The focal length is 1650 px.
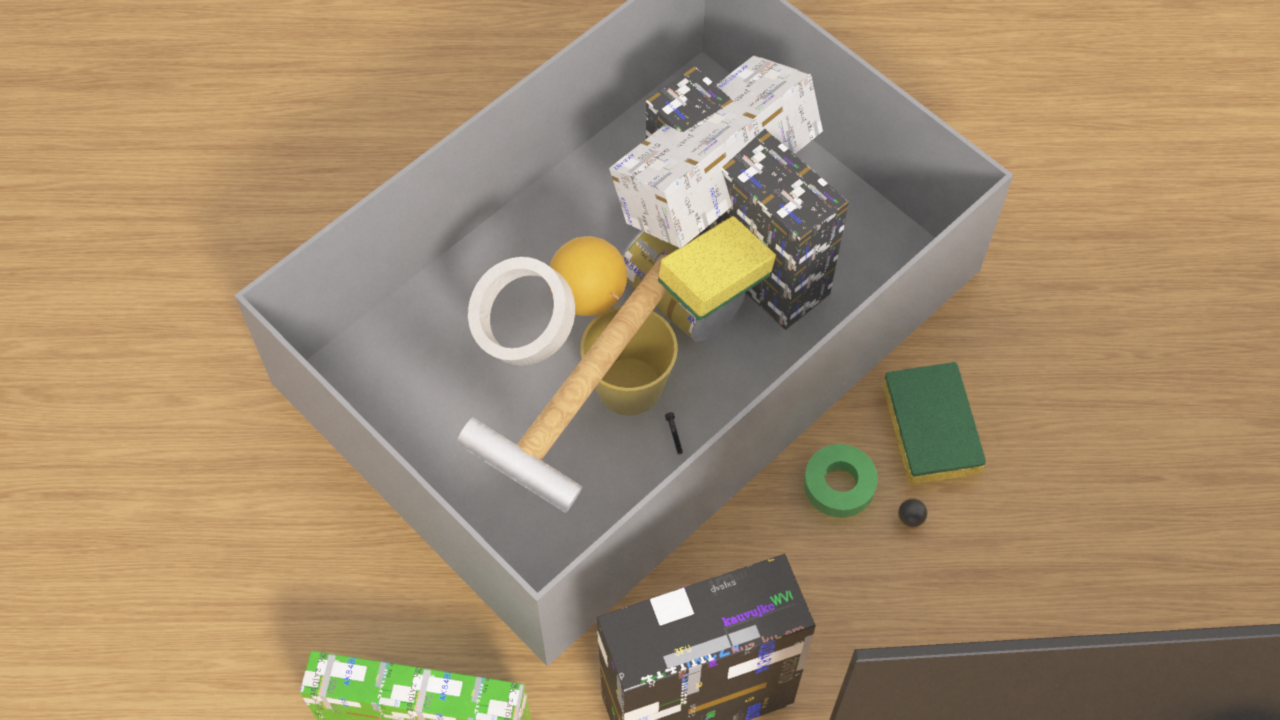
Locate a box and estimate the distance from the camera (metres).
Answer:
(692,160), 1.516 metres

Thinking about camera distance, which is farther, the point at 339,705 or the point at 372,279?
the point at 372,279

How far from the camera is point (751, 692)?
1.382 m

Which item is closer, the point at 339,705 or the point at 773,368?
the point at 339,705

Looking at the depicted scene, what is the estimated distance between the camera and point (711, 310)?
1531 millimetres

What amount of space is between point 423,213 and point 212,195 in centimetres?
26.6

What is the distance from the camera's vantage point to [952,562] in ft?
5.021

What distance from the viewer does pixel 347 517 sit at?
5.090ft

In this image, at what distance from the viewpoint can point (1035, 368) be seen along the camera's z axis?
5.340 ft

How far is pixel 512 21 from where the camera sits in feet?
6.022

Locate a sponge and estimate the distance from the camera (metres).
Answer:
(716, 268), 1.526 metres

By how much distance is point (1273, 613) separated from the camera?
4.944ft

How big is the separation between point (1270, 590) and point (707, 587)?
0.574 meters

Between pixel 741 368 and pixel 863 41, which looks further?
pixel 863 41

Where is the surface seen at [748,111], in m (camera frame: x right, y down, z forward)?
(0.102, -0.234, 1.551)

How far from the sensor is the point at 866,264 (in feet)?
5.516

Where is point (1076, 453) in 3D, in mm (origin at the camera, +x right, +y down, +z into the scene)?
(420, 90, 1584)

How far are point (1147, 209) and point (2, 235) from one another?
46.76 inches

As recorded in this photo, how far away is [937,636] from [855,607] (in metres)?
0.078
